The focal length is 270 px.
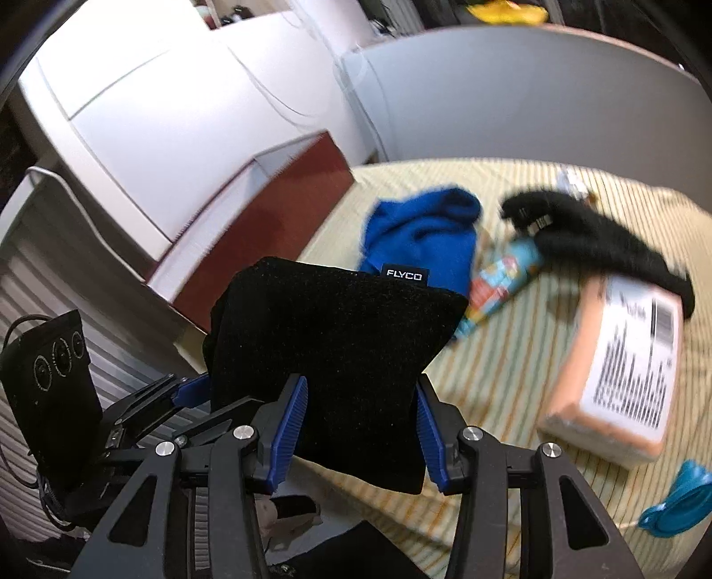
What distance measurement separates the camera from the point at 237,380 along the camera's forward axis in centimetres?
13.0

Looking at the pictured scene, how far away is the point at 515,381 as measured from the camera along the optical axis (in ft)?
0.52

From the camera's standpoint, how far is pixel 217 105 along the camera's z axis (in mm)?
338

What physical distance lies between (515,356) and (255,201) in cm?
28.4

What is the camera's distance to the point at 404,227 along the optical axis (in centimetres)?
22.2

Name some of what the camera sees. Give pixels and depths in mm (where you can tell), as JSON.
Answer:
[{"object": "parcel label", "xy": [632, 356]}, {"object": "bed", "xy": [503, 383], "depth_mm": 161}]

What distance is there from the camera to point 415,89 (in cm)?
51.8

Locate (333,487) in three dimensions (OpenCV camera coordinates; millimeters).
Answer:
(-16, 132, 171)

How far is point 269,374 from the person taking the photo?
125 millimetres

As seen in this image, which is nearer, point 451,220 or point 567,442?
point 567,442

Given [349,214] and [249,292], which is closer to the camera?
[249,292]

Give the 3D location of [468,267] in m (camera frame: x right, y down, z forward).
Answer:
(0.088, -0.032, 0.201)

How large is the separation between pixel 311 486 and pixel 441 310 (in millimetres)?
916

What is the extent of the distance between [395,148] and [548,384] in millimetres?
773

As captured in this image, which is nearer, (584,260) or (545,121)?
(584,260)

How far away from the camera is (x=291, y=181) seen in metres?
0.30

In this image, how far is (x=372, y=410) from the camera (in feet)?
0.35

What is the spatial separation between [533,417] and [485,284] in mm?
107
